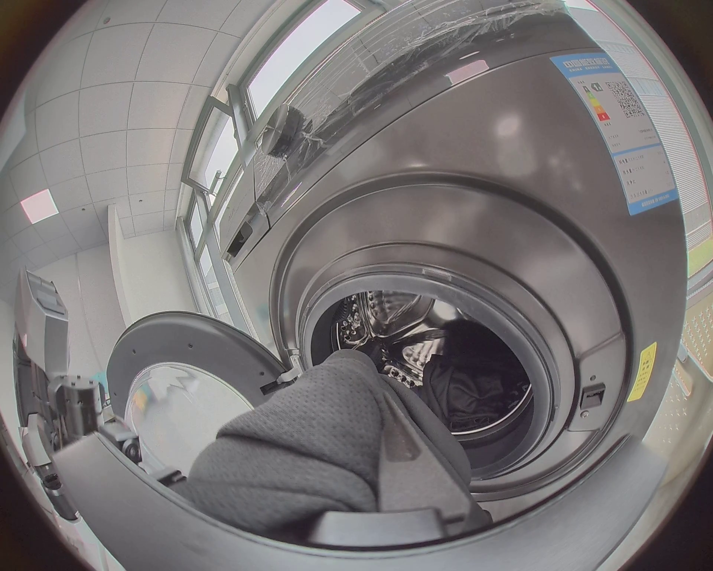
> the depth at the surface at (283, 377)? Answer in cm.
The depth is 29.3 centimetres.
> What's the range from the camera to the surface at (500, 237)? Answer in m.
The camera is 0.106 metres from the surface at (500, 237).
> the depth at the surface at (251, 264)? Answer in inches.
It's about 11.5 inches away.
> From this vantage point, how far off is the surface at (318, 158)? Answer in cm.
Depth: 15.4 centimetres.
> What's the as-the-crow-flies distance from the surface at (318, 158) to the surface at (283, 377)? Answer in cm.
It's about 31.6 centimetres.
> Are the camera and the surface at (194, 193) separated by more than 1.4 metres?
yes
